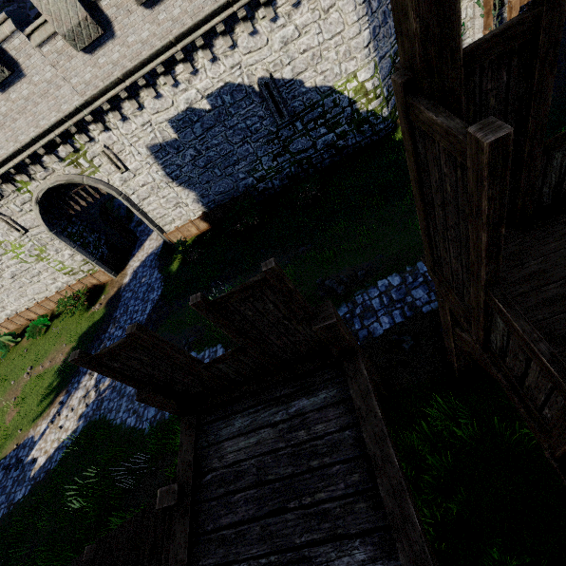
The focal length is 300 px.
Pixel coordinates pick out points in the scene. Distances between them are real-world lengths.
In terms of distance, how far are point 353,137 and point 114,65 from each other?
37.5 ft

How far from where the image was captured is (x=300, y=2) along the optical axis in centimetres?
1191

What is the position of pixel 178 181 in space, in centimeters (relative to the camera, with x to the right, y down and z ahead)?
(-577, -563, 1677)

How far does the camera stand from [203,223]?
18.8 meters

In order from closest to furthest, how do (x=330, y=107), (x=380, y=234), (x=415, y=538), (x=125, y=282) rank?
(x=415, y=538) < (x=380, y=234) < (x=330, y=107) < (x=125, y=282)

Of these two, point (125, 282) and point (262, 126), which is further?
point (125, 282)

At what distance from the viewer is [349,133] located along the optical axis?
52.6 ft

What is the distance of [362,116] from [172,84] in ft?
30.4

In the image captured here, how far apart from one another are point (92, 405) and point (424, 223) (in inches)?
661

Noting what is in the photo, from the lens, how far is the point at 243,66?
13238mm

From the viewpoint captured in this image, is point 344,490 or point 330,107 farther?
point 330,107

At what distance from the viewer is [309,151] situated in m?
16.5

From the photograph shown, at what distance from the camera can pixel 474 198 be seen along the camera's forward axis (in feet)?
5.44

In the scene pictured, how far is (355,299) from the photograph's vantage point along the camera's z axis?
853cm

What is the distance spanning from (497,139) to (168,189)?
705 inches

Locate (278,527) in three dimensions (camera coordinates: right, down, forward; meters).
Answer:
(-0.05, 3.06, 3.91)

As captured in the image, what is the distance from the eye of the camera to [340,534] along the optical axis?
3584mm

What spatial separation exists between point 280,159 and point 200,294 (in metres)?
14.8

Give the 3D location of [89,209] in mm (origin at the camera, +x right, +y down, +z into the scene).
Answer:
(-12562, -4845, 19968)

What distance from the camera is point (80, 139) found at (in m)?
14.5

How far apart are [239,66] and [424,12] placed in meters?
14.4

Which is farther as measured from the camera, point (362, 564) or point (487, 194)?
point (362, 564)

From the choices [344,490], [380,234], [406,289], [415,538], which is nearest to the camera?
[415,538]
